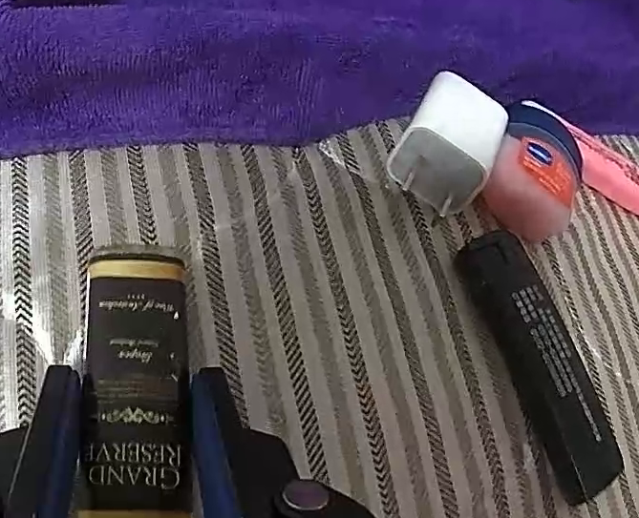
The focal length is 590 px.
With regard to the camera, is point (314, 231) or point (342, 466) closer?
point (342, 466)

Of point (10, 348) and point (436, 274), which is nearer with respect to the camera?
point (10, 348)

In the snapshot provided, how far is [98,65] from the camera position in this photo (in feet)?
0.42

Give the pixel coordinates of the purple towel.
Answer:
[316,4]

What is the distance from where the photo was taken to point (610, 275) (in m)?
0.19

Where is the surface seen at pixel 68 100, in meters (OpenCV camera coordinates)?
(-0.061, -0.040, 0.132)

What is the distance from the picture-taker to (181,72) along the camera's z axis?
0.14 m

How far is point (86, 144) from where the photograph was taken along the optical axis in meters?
0.15

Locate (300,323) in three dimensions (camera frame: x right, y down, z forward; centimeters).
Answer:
(-0.4, 1.6, 14.3)

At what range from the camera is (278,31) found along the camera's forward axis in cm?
14.0

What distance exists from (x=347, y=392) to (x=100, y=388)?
0.192ft

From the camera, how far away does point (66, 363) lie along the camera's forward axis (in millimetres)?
120

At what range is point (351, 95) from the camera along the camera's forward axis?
16.1cm

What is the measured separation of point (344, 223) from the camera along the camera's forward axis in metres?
0.16

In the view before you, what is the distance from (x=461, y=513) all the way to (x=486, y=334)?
0.05 meters

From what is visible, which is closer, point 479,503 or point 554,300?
point 479,503

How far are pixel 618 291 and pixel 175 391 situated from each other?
0.509 feet

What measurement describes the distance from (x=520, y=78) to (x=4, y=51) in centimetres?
15.5

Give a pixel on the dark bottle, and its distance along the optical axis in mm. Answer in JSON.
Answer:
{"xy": [137, 414], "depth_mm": 109}
